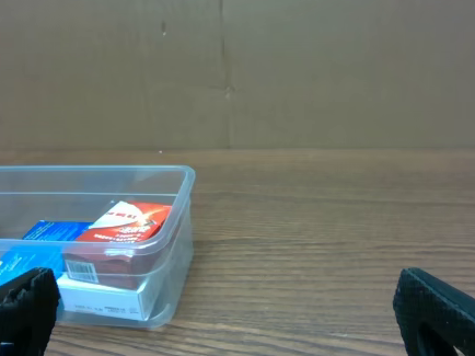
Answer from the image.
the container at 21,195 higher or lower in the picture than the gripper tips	higher
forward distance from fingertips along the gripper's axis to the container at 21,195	29 cm
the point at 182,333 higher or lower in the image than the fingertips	lower
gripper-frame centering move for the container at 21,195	24 cm left and 15 cm down
